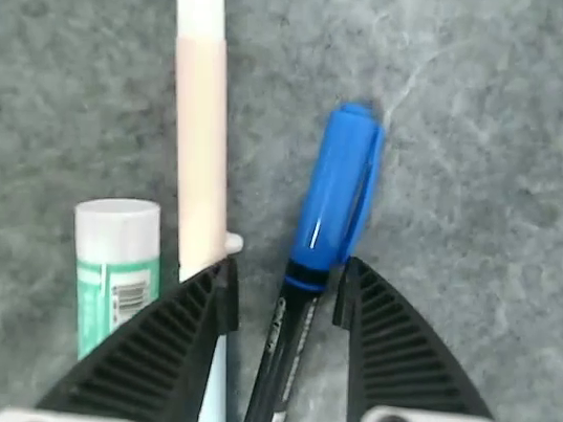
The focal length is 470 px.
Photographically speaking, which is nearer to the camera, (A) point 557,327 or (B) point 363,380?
(B) point 363,380

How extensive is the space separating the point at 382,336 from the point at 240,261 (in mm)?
45

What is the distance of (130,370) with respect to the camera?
0.090m

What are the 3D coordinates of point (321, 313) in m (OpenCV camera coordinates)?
(0.011, 0.028, 0.131)

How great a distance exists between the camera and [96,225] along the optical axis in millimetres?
110

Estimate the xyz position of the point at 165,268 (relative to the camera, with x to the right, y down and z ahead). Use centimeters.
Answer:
(-3.2, 1.6, 12.9)

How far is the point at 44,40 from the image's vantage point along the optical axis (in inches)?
4.66

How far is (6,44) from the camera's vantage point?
0.118 metres

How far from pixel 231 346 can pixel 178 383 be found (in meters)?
0.043

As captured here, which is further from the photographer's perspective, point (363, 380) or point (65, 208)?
point (65, 208)

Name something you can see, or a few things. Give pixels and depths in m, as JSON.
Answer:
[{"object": "green glue stick", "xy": [116, 261], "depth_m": 0.112}, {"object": "pink stick", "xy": [201, 103], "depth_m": 0.114}, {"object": "blue pen", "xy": [334, 192], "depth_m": 0.119}, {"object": "grey desk", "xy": [472, 71], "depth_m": 0.123}]

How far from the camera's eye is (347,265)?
4.83 inches

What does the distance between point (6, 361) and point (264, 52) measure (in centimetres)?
11.0

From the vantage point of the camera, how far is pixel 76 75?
12.0cm

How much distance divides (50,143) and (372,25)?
0.089 m

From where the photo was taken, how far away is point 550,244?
13.0cm

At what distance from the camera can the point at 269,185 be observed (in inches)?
4.95

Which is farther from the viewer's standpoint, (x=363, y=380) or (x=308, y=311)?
(x=308, y=311)
